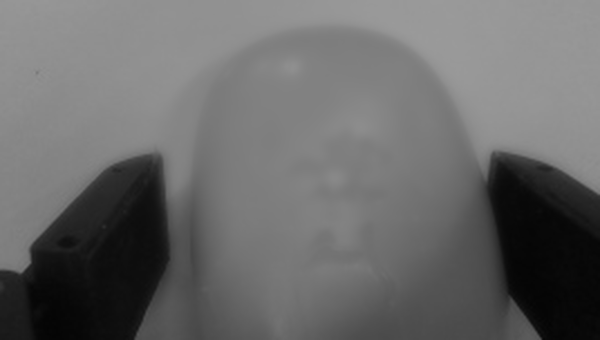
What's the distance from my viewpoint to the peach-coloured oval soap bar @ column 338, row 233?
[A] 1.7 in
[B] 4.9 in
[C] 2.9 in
C

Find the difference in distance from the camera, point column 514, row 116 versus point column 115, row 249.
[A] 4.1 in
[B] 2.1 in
B

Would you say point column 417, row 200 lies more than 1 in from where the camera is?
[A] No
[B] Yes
B

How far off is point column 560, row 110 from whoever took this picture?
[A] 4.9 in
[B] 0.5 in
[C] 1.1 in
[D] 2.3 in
A

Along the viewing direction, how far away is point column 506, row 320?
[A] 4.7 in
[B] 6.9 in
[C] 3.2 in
C

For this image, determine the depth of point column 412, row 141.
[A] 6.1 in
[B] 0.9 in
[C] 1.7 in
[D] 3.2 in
D

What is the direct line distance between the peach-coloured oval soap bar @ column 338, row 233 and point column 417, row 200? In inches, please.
0.6 in.

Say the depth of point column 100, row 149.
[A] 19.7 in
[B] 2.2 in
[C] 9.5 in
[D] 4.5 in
D

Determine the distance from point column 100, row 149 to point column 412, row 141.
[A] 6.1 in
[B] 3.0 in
B

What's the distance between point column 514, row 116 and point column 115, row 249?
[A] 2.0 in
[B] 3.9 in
B

